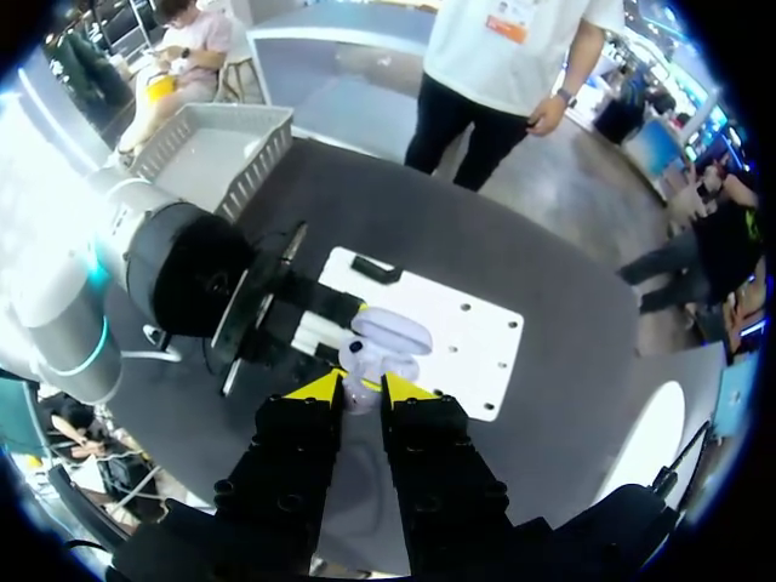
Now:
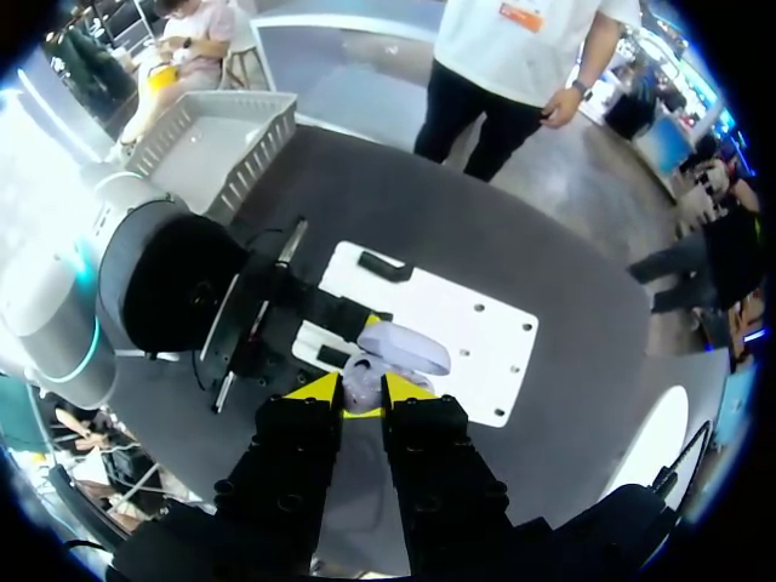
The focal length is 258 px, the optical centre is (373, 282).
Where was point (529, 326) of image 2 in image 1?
[514, 324]
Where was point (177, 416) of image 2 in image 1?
[178, 416]
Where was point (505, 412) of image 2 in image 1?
[494, 406]
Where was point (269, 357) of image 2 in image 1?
[275, 341]
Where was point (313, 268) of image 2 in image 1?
[310, 270]
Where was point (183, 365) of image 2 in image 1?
[185, 365]
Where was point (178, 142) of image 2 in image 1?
[178, 152]
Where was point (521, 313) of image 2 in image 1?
[507, 312]
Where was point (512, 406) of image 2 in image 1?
[501, 401]
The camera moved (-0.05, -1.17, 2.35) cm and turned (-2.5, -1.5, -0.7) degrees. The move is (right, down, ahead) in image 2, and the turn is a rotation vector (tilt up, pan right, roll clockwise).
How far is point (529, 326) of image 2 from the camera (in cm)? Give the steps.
In image 1: (514, 324)
Lens distortion: too large to triangulate
Depth by eye ≈ 29.9 cm
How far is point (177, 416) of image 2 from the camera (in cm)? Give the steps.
In image 1: (178, 416)
Lens distortion: too large to triangulate
Depth by eye ≈ 27.1 cm
